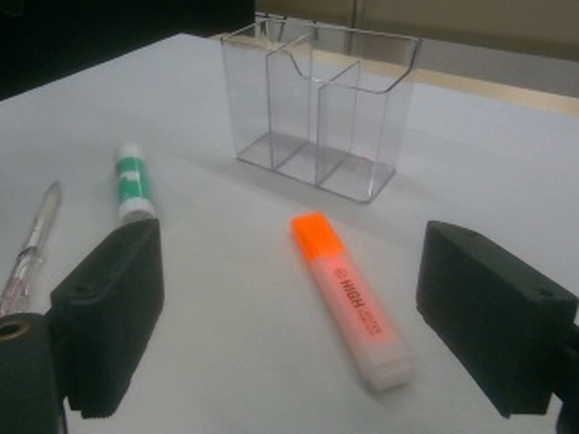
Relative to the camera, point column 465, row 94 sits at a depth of 0.44 m.
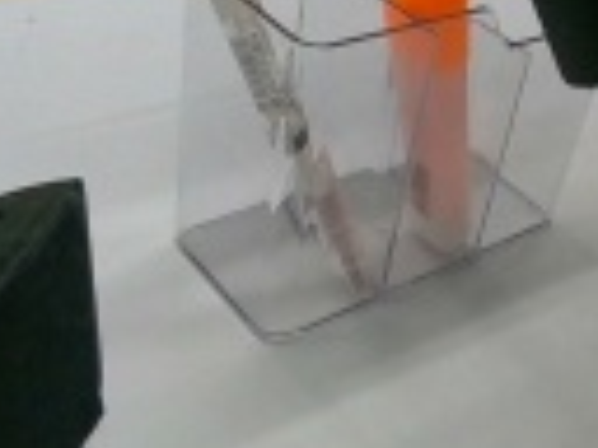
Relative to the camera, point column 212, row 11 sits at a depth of 0.27 m.
